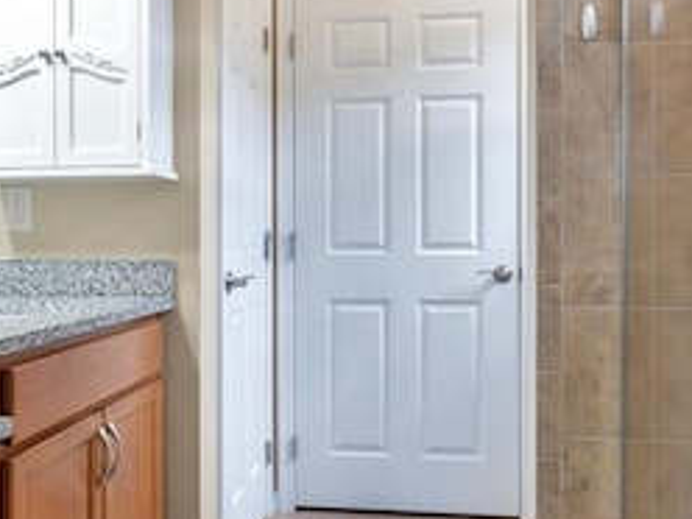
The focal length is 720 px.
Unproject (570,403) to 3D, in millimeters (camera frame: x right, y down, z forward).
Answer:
(525, 335, 1747)

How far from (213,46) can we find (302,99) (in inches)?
33.3

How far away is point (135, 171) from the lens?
71.9 inches

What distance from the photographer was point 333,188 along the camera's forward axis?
290 centimetres

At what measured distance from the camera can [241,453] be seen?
7.95 feet

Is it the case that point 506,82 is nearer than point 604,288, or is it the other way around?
point 604,288

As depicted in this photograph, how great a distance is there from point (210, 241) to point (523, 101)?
1.42m

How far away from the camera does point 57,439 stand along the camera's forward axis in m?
1.42

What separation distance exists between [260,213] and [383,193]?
0.51m

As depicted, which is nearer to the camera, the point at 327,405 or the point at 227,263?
the point at 227,263

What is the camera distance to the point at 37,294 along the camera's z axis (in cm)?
200

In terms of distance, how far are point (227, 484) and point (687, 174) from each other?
157 centimetres

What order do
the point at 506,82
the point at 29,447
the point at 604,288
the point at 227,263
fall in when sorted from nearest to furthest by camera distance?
the point at 29,447 < the point at 604,288 < the point at 227,263 < the point at 506,82

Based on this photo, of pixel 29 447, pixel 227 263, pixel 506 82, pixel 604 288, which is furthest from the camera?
pixel 506 82

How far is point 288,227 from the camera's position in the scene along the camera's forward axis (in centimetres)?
292

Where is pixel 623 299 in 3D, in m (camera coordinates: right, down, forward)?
(0.64, 0.09, 1.72)

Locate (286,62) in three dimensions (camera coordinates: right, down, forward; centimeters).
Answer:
(-25, -80, 288)

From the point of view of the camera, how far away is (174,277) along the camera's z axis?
1.98 meters

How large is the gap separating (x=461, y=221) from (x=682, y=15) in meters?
1.42

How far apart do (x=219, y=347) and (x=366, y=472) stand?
1116mm

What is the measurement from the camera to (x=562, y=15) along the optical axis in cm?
172

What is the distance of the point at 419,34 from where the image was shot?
284 centimetres

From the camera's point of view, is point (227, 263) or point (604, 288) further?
point (227, 263)
